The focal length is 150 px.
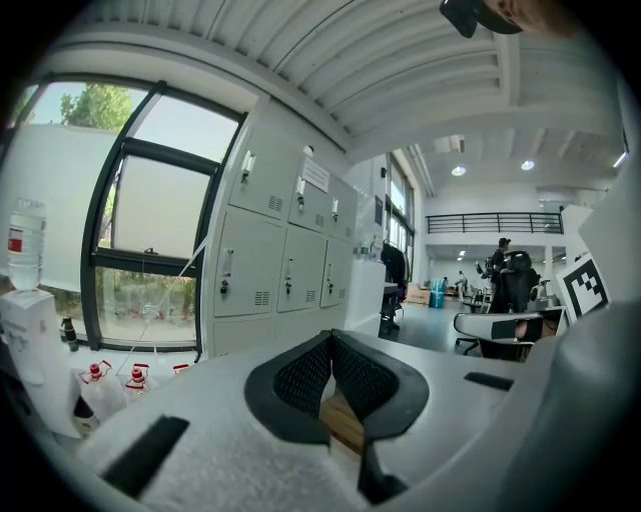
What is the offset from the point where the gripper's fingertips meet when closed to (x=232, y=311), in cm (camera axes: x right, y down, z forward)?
(-38.6, 17.8, 44.7)

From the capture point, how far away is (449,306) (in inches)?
147.18

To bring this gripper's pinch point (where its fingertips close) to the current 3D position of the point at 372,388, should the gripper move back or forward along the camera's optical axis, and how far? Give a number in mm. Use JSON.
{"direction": "back", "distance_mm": 48}

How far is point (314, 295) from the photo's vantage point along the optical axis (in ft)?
2.889

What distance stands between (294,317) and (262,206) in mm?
591

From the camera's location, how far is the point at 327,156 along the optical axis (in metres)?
1.558

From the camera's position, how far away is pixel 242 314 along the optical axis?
0.587 m

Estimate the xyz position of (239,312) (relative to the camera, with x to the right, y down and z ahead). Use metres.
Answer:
(-0.357, 0.241, 0.578)

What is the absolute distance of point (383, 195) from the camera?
8.406 ft

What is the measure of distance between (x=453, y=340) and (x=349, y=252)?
2111 mm

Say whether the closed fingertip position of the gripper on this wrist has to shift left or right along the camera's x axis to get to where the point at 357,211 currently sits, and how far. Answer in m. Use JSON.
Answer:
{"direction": "right", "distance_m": 0.266}

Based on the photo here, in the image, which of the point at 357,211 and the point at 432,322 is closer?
the point at 357,211

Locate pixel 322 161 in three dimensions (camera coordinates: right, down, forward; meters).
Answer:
(-0.015, -1.049, 1.507)

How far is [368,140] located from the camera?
60.95 inches

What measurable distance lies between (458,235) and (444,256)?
1.008 metres

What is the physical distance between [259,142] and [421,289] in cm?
470.4

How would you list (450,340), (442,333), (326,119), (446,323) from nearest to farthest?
(326,119) < (450,340) < (442,333) < (446,323)

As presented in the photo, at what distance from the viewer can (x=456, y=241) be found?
15.104 feet

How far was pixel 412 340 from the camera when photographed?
1.683 meters

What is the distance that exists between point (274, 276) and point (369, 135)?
6.474 feet

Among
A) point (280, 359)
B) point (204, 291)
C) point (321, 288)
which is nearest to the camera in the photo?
point (280, 359)

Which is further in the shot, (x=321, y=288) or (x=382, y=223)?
(x=382, y=223)

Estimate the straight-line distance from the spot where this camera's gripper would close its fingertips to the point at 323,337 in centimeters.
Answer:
1.6

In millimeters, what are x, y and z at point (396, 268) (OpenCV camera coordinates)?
(1222, 205, 2395)

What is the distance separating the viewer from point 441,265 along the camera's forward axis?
4989 mm

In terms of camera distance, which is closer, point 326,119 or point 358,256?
point 358,256

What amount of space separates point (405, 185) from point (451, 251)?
10.256ft
